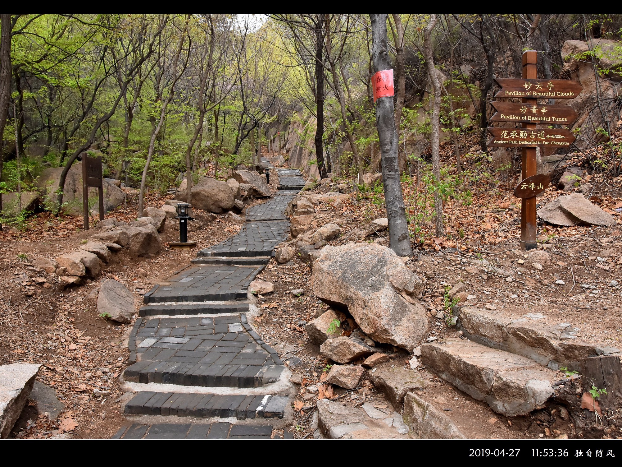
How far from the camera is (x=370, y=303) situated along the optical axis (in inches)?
171

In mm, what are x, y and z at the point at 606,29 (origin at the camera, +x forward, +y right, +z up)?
(10440, 8028, 5527)

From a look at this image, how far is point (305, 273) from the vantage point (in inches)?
300

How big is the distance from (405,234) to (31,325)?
5.42 m

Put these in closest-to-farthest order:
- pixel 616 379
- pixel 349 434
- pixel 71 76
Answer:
1. pixel 616 379
2. pixel 349 434
3. pixel 71 76

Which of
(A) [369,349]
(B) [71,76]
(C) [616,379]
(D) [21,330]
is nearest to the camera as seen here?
(C) [616,379]

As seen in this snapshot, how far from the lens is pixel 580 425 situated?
270cm

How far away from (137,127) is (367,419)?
14.6 meters

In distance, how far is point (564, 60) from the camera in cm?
1005

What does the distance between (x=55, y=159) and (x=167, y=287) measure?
1030 centimetres

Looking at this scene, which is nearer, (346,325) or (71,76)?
(346,325)

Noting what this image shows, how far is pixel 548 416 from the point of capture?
2.85 meters

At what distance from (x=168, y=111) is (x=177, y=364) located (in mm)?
11440

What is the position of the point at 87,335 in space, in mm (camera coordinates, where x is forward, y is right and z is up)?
(5641, -3260, -1480)

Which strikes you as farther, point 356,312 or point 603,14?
point 603,14

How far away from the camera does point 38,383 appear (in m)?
4.32

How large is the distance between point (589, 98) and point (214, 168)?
16.4 meters

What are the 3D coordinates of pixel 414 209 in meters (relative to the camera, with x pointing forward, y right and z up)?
(6.95, 1.87, 0.43)

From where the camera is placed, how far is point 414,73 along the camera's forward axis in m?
15.2

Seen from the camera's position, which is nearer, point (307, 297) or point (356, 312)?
point (356, 312)

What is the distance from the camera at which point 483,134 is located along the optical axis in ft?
39.1

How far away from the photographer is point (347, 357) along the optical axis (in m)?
4.37

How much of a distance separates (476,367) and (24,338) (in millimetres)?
5423
